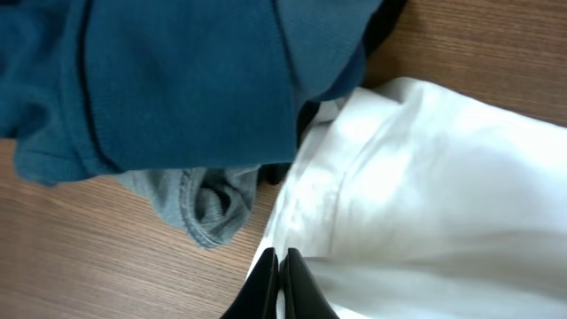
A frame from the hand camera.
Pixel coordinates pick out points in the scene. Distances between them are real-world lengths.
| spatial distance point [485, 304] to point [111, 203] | 0.29 meters |
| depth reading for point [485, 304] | 0.20 meters |
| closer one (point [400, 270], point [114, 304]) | point [400, 270] |
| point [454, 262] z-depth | 0.20 meters |
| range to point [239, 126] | 0.10 meters |
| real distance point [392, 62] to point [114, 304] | 0.29 meters |
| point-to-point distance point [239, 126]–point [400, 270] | 0.17 meters |
